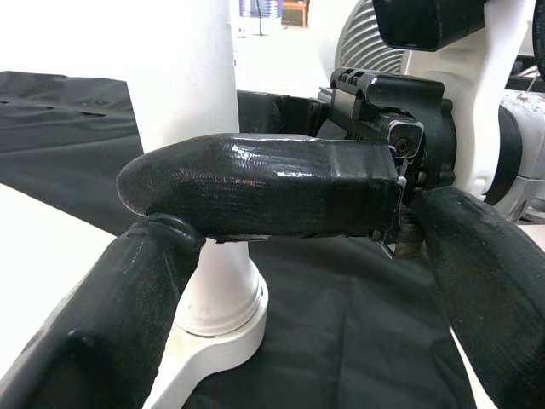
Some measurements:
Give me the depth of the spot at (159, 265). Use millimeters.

approximately 69mm

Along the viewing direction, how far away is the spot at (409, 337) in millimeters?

approximately 241mm

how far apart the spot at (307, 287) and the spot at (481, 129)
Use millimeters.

approximately 190mm

